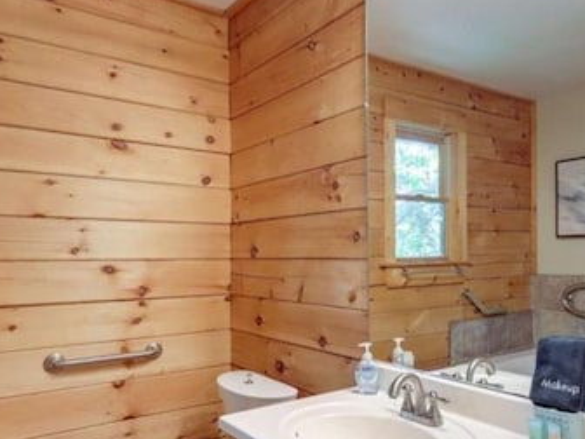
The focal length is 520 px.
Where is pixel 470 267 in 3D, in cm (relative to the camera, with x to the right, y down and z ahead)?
(52, 14, 145)

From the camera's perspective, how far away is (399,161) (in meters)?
1.69

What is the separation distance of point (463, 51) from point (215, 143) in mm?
1488

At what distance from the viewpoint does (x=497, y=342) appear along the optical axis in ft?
4.44

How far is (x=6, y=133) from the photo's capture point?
228 centimetres

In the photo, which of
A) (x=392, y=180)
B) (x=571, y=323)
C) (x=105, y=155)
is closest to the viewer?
(x=571, y=323)

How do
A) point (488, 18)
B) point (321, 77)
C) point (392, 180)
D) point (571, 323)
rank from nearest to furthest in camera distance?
point (571, 323) → point (488, 18) → point (392, 180) → point (321, 77)

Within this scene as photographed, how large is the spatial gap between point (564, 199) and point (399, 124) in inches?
25.0

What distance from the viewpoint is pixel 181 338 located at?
2539mm

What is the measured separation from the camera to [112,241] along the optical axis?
2.44 m

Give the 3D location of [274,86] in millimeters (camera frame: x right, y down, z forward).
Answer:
(-58, -561, 2340)

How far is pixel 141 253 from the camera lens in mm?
2487

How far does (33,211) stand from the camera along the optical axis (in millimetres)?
2304

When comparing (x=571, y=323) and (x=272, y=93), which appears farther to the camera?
(x=272, y=93)

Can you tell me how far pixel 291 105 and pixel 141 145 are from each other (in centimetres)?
74

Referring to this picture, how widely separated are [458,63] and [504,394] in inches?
37.4

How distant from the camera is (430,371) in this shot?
1.52 m

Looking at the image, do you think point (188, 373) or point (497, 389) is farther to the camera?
point (188, 373)

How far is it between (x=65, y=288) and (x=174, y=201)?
1.92ft

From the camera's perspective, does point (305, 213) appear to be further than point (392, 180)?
Yes

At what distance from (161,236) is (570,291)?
6.09 ft

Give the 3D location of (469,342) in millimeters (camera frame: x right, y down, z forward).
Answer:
(516, 358, 1435)

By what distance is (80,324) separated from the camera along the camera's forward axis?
2353 millimetres
